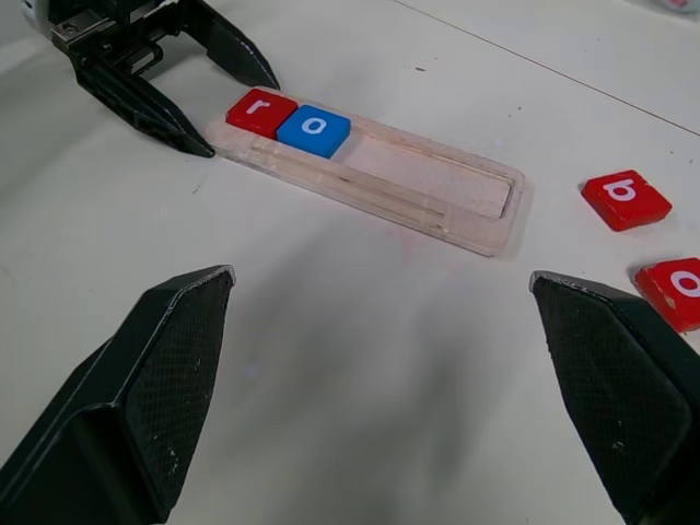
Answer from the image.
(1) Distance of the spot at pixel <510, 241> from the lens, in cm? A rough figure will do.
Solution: Approximately 20cm.
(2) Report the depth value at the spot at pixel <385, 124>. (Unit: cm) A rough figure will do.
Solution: Approximately 25cm.
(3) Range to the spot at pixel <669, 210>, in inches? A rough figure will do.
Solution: Approximately 8in.
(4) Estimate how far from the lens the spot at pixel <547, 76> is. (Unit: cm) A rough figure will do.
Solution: Approximately 28cm.
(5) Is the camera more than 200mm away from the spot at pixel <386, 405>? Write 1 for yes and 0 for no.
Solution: 0
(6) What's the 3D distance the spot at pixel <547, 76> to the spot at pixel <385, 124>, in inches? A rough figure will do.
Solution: Approximately 5in.
